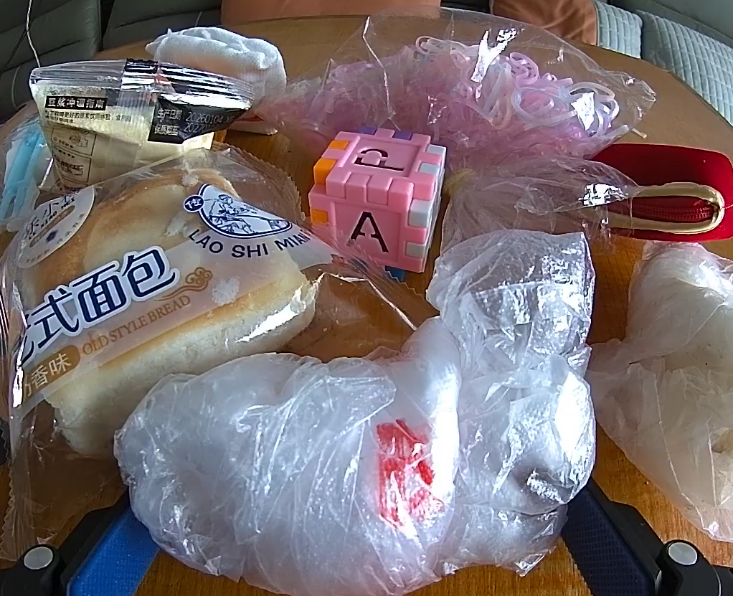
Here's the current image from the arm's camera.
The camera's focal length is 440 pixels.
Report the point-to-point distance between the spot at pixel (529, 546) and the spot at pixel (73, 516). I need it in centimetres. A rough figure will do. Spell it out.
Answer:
Eleven centimetres
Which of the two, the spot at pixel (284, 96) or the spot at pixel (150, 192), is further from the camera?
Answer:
The spot at pixel (284, 96)
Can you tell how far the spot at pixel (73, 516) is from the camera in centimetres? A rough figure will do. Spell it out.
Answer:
Nine centimetres
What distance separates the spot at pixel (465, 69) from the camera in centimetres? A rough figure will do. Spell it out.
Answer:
Fifteen centimetres
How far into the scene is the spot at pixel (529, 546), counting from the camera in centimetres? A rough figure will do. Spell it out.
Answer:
Eight centimetres
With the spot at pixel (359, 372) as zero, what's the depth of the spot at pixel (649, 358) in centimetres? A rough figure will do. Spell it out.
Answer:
Three centimetres
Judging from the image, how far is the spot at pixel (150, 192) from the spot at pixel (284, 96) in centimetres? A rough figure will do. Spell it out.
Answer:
Ten centimetres
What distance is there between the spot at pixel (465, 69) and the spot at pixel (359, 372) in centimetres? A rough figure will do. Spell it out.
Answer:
Thirteen centimetres
